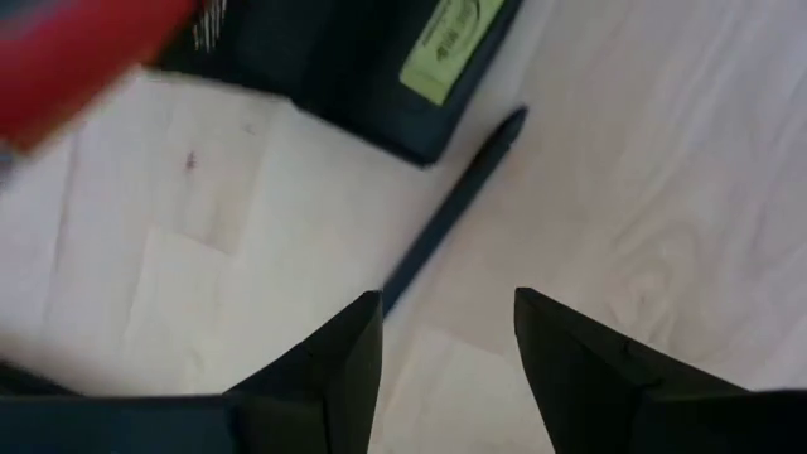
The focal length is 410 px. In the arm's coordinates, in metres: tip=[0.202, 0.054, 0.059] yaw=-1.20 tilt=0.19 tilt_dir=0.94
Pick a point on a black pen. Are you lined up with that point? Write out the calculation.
Black pen: at (452, 209)
Going straight down, the gripper lands at: (447, 245)
Gap right in the image ≈ 0.002 m
Gap up in the image ≈ 0.015 m
Image right, in the arm's axes = (cos(yaw), sin(yaw)) = (cos(-1.20), sin(-1.20)) = (0.362, -0.932)
Image up, in the arm's axes = (-sin(yaw), cos(yaw)) = (0.932, 0.362)
Move = gap right × image right + gap up × image up = 0.002 × (0.362, -0.932) + 0.015 × (0.932, 0.362) = (0.015, 0.004) m
New position = tip + move = (0.202, 0.054) + (0.015, 0.004) = (0.217, 0.058) m
Length of the move = √(0.015² + 0.004²) = 0.016 m
Lined up (within 0.02 m)? 0.016 < 0.02, so yes
